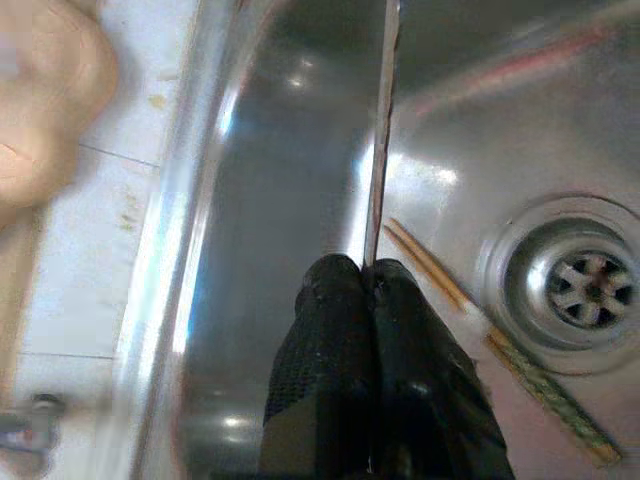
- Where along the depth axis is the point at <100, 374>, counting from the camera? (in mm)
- Around 376 mm.
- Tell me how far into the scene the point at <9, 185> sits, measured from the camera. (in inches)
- Close to 12.8 in.
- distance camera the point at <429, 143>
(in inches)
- Looks like 13.2 in.
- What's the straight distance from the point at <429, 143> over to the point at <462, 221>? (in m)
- Around 0.075 m, point to point.
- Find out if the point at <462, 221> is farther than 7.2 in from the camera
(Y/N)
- Y
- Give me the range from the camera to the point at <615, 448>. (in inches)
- Roughly 8.0 in.
